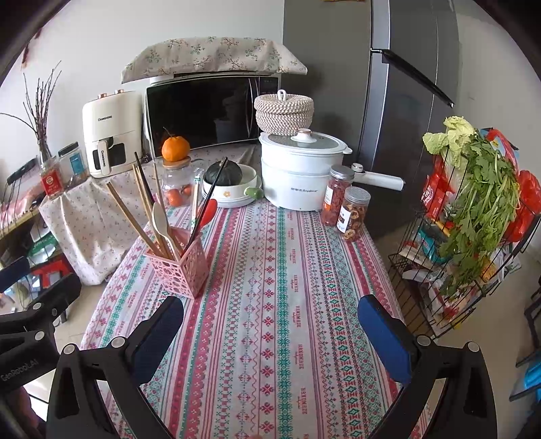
Depth-wise, the spot at [381, 245] exceeds the spot at [148, 355] by 83.0 cm.
In the comparison between the spot at [204, 114] and the spot at [382, 193], the closer to the camera is the spot at [204, 114].
Straight-line distance, the spot at [204, 114] to the spot at [243, 125]: 15.1 cm.
The camera depth at the spot at [432, 148] is 29.0 cm.
